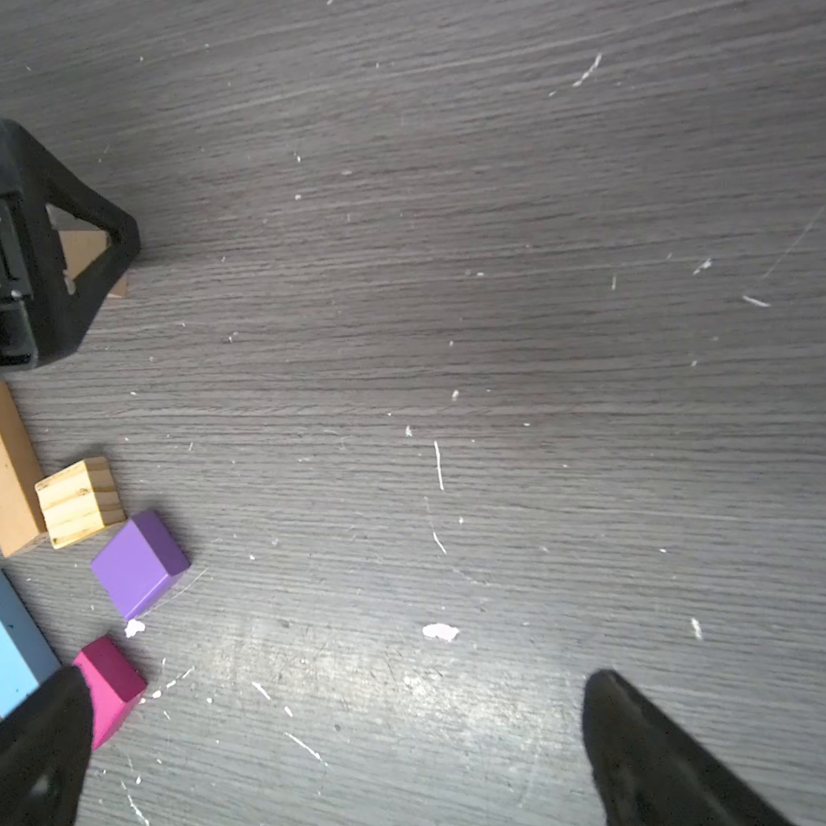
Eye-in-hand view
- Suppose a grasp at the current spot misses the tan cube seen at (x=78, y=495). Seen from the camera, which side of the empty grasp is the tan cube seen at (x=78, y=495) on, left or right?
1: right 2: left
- 2
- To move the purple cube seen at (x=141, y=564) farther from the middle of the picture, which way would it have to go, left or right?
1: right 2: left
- 2
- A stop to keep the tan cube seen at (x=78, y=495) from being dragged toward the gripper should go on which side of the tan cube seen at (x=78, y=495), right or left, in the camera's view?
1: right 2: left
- 1
